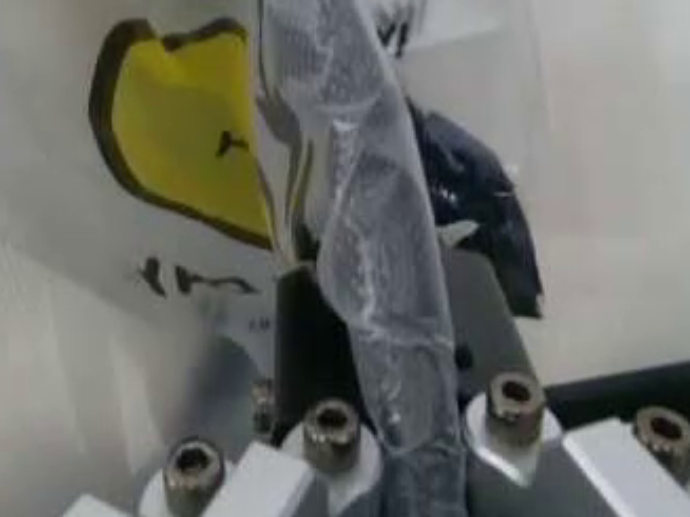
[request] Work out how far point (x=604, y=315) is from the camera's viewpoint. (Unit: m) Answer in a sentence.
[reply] It's roughly 0.477 m from the lens.
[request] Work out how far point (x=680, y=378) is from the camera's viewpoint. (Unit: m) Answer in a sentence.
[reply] It's roughly 0.490 m from the lens.
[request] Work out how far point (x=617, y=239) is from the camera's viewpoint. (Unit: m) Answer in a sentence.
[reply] It's roughly 0.447 m from the lens.
